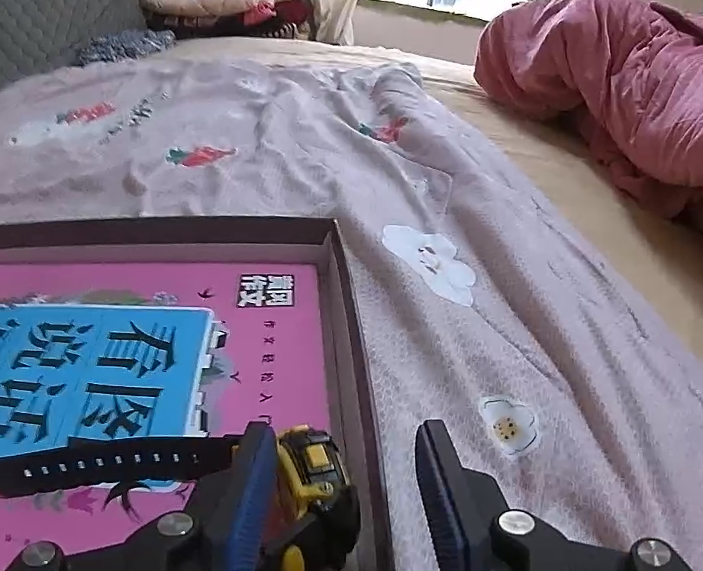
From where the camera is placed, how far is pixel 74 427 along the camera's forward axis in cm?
16.6

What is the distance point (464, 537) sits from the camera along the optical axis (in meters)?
0.071

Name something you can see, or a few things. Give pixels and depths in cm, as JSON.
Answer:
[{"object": "strawberry-print bedspread", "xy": [278, 139], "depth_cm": 50.4}, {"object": "shallow cardboard box", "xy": [347, 299], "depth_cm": 22.1}, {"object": "yellow-and-black watch", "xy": [313, 467], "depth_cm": 12.0}]

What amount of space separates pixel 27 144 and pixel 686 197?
83.8 cm

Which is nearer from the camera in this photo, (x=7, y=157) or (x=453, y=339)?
(x=453, y=339)

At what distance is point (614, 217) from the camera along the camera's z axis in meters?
0.494

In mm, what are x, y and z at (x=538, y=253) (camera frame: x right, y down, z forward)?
(145, -26, 344)

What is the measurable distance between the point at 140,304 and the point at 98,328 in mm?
29

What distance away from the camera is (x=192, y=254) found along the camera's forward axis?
0.913 feet

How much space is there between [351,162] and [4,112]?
0.585m

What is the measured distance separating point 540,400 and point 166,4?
1915mm

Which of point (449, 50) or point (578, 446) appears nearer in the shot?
point (578, 446)

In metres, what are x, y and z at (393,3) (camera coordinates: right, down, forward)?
(0.254, -1.722, 2.478)

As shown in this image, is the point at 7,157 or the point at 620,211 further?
the point at 620,211

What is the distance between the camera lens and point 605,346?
0.840ft

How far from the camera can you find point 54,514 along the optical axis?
131mm

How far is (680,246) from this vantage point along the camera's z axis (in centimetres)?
45.9

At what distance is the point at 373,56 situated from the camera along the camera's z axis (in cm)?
133.5
